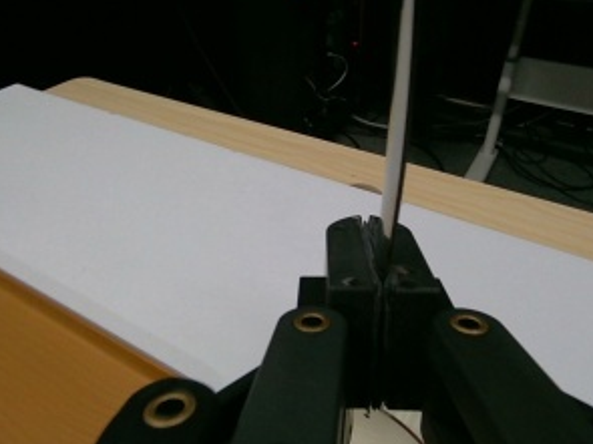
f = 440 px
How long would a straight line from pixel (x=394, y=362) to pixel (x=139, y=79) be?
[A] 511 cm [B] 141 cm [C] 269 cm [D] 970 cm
[B]

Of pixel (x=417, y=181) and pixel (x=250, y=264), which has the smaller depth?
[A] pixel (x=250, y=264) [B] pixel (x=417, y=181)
[A]

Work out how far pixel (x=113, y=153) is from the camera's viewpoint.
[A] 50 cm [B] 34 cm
[A]

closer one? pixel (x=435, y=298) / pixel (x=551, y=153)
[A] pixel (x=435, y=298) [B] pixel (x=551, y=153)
[A]

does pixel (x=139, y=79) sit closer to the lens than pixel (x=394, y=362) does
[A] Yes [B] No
[B]

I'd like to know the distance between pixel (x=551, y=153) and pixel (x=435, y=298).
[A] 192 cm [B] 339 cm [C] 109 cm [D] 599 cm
[A]

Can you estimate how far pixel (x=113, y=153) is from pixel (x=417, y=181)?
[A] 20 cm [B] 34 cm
[B]

